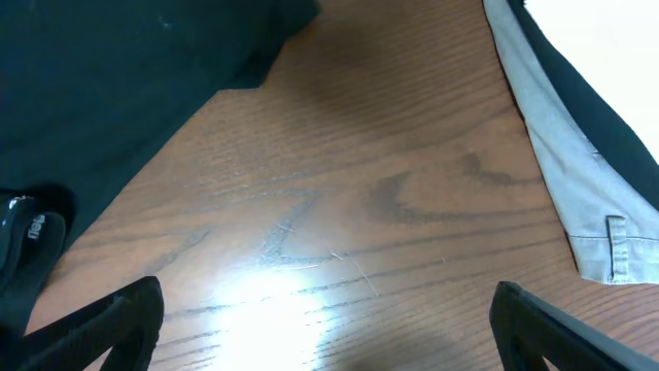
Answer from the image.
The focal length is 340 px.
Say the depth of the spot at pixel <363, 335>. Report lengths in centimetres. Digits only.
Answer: 26.5
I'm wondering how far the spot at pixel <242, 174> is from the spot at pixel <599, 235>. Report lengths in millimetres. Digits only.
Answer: 274
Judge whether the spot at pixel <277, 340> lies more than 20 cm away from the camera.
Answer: Yep.
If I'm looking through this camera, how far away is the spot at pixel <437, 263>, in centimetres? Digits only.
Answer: 26.5
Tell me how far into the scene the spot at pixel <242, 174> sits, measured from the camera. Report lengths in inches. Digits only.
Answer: 10.2
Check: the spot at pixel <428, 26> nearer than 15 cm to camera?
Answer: Nope.
